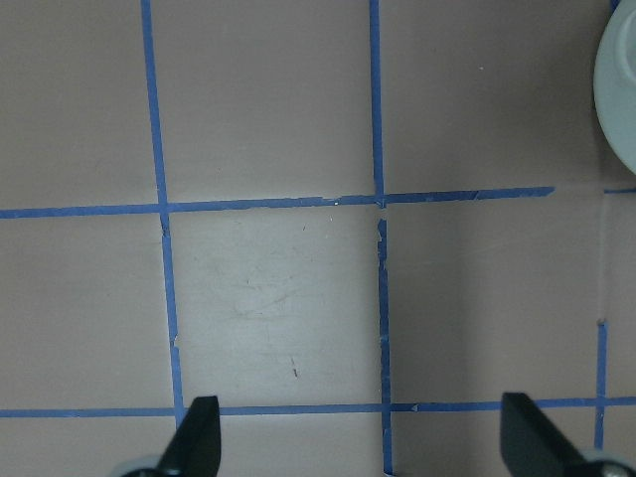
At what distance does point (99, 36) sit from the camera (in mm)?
488

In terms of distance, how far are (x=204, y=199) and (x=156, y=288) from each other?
11.6 cm

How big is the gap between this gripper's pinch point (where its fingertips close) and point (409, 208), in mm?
360

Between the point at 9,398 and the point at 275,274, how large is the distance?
1.168 ft

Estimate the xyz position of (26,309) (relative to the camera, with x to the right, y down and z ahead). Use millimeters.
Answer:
(-340, 80, 531)

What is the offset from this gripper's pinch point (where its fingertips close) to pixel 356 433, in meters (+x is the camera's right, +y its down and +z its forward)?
(0.029, 0.166, 0.372)

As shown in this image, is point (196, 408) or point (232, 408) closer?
point (196, 408)

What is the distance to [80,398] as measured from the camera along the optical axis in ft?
1.78

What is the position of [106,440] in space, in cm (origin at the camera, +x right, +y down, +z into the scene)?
(-25.5, 23.9, 54.7)

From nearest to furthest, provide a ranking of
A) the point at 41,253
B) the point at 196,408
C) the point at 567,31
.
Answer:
the point at 196,408 < the point at 567,31 < the point at 41,253

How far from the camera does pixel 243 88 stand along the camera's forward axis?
0.49 m

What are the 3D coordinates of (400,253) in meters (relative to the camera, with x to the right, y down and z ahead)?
(0.088, 0.015, 0.505)

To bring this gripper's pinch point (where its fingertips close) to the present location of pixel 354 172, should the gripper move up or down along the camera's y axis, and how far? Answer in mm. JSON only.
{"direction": "up", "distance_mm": 131}

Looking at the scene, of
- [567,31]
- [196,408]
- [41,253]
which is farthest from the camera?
[41,253]

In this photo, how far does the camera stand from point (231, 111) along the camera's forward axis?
19.40 inches

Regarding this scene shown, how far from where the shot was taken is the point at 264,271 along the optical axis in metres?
0.51

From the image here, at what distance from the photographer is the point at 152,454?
0.55 m

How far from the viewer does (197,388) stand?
53.4 cm

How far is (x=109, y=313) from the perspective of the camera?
1.730 ft

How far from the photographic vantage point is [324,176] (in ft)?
1.63

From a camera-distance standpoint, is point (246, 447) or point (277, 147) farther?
point (246, 447)

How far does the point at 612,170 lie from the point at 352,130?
277 millimetres

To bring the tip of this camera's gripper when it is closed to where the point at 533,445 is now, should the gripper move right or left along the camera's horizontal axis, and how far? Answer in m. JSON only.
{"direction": "right", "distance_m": 0.044}

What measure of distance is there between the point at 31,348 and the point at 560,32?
67.7cm

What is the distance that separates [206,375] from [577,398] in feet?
1.38

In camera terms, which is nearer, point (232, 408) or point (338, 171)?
point (338, 171)

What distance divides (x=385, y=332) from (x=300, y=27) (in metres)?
0.34
